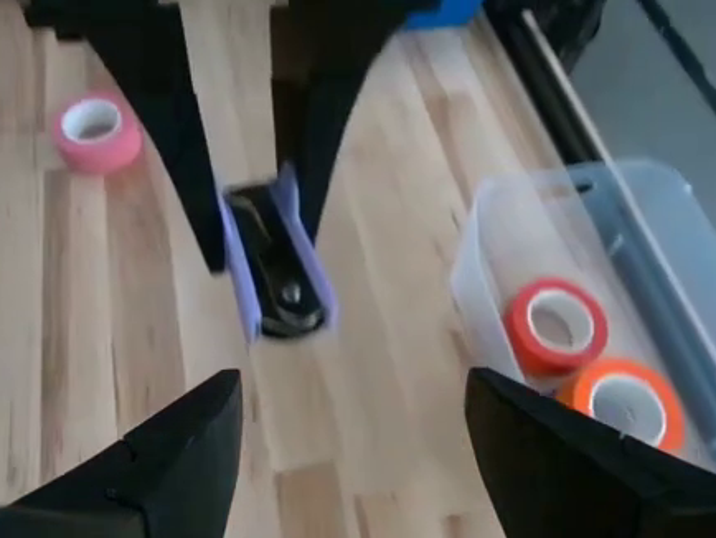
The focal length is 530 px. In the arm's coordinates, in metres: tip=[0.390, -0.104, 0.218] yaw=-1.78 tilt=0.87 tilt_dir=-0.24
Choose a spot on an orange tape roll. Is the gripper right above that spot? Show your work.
Orange tape roll: pixel (619, 390)
Spot straight below the gripper: (315, 522)
Offset right in the picture ≈ 0.172 m
Offset up in the picture ≈ 0.066 m
Picture right, in the arm's axes = (cos(yaw), sin(yaw)) = (cos(-1.78), sin(-1.78)) = (-0.208, -0.978)
Picture up, in the arm's axes = (-sin(yaw), cos(yaw)) = (0.978, -0.208)
Move = offset right × picture right + offset up × picture up = 0.172 × (-0.208, -0.978) + 0.066 × (0.978, -0.208) = (0.029, -0.182) m
New position = tip + move = (0.390, -0.104) + (0.029, -0.182) = (0.419, -0.286) m
Distance to move = √(0.029² + (-0.182)²) = 0.184 m
Lined up (within 0.02 m)? 0.184 ≥ 0.02, so no
